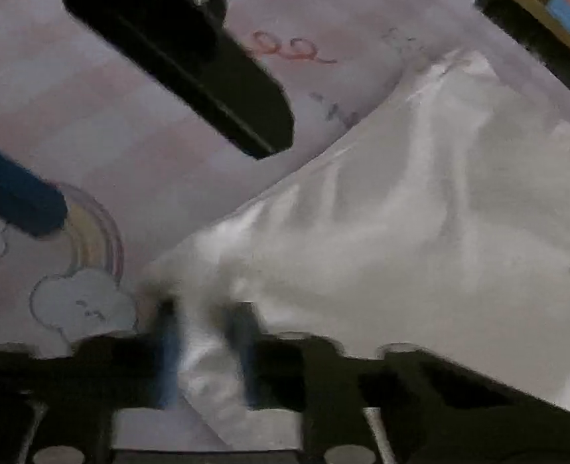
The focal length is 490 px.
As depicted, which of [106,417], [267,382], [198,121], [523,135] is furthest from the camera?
[523,135]

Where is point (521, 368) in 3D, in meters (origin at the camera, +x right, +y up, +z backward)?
(0.109, -0.062, -0.202)

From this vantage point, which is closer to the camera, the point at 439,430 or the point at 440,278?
the point at 439,430

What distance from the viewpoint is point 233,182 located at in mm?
208

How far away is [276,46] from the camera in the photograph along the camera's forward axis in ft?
0.898

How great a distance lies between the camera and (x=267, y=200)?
0.201 metres

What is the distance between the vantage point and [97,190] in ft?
0.602

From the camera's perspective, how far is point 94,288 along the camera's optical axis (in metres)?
0.160

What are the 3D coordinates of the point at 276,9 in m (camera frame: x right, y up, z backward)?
(-0.002, 0.142, -0.299)

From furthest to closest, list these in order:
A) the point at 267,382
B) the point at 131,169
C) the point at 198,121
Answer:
1. the point at 198,121
2. the point at 131,169
3. the point at 267,382

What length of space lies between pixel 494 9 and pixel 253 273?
0.439m

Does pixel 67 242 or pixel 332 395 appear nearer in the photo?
pixel 332 395

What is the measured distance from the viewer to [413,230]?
0.740 feet

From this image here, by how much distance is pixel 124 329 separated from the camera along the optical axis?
15.7cm

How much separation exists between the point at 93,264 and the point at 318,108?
0.143 meters

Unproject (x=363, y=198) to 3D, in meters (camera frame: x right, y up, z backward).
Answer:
(0.036, 0.015, -0.225)

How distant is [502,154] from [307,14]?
0.155 m

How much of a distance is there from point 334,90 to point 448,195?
0.084 m

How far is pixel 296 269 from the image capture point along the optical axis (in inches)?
7.51

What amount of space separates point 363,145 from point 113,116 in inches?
4.83

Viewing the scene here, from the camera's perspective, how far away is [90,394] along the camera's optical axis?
7.1 centimetres

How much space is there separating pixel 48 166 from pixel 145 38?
13.5 cm

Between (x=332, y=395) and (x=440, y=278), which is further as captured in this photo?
(x=440, y=278)
